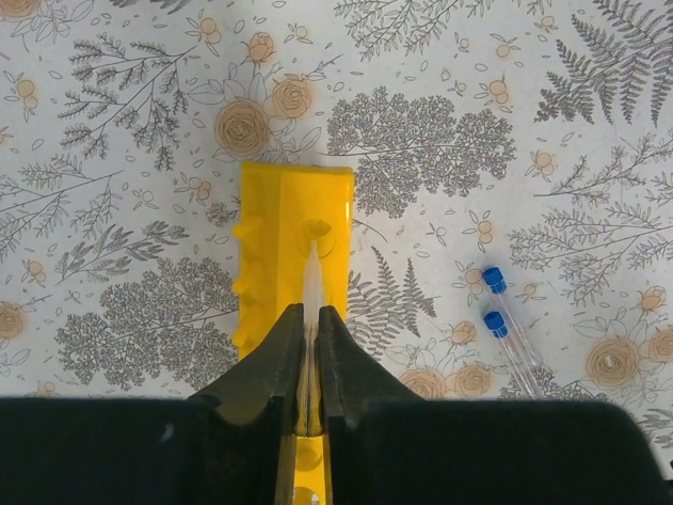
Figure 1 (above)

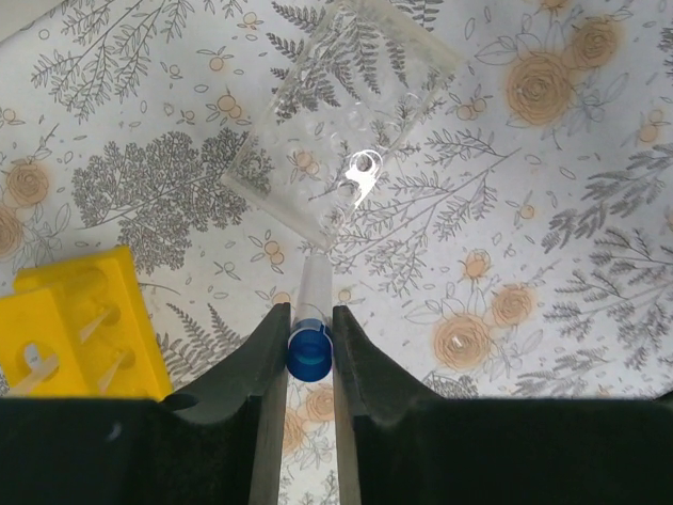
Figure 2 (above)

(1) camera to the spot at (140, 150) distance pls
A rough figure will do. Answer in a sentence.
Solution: Looking through the camera, the spot at (140, 150) is about 11 in away.
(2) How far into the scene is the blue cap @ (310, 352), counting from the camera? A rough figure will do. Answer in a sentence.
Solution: The z-distance from the camera to the blue cap @ (310, 352) is 5 in.
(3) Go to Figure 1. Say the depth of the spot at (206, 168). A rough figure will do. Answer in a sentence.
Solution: The camera's distance to the spot at (206, 168) comes out to 13 in.
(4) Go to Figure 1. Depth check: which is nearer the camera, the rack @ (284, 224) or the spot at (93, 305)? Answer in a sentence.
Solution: Between the rack @ (284, 224) and the spot at (93, 305), the one that comes first in depth is the rack @ (284, 224).
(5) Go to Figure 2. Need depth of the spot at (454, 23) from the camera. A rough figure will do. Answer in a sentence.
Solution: The distance between the lens and the spot at (454, 23) is 11 in.
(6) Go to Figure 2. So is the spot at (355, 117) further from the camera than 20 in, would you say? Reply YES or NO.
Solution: NO
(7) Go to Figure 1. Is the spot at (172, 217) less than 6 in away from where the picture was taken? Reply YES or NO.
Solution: NO
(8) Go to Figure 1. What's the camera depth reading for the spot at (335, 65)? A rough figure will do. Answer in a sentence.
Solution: The depth of the spot at (335, 65) is 12 in.
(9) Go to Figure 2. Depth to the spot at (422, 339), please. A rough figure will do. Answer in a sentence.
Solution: Relative to the camera, the spot at (422, 339) sits at a depth of 13 in.
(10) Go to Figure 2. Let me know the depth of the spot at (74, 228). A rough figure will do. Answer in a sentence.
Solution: The picture puts the spot at (74, 228) at a depth of 12 in.
